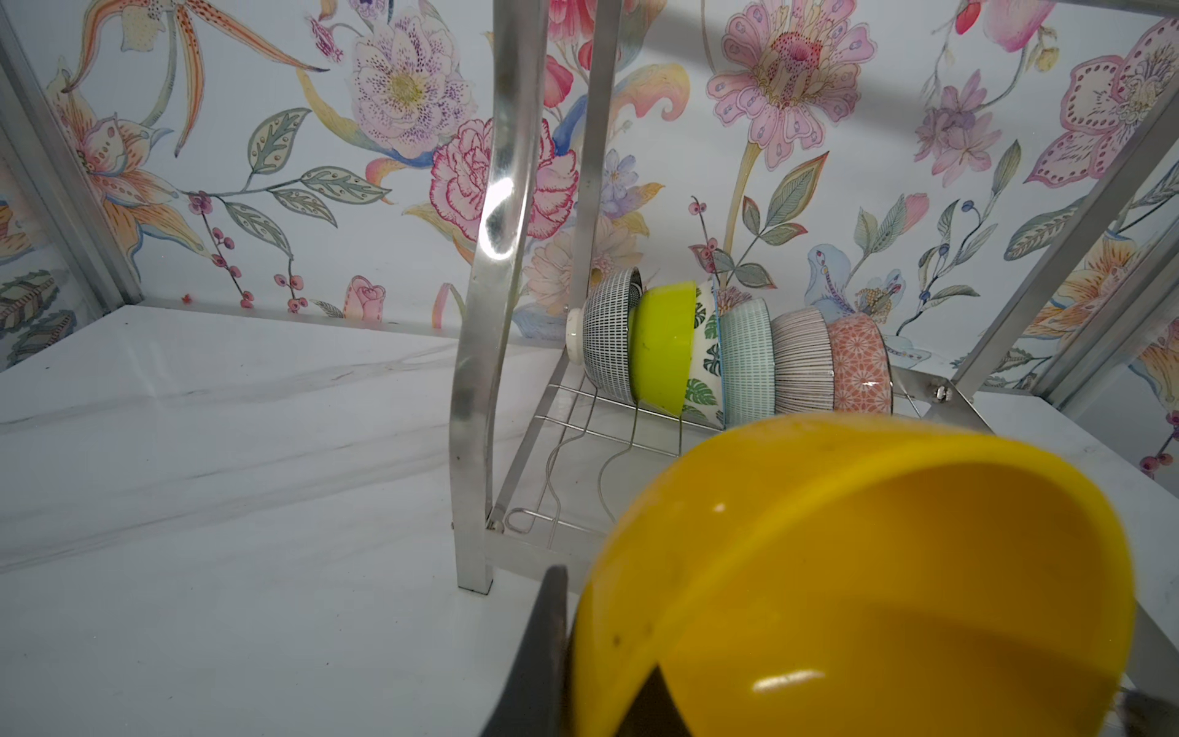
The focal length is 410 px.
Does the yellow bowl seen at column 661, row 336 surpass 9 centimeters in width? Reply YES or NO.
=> NO
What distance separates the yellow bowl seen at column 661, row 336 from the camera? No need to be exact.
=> 0.31 meters
